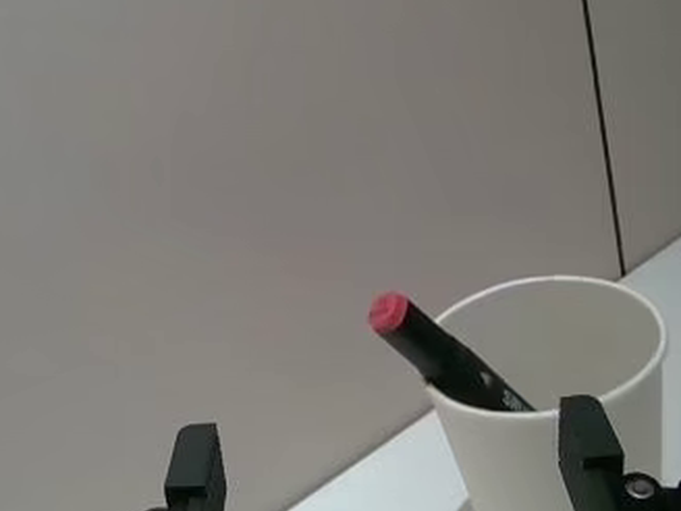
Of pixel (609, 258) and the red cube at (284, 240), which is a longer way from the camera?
not in view
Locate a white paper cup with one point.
(532, 501)
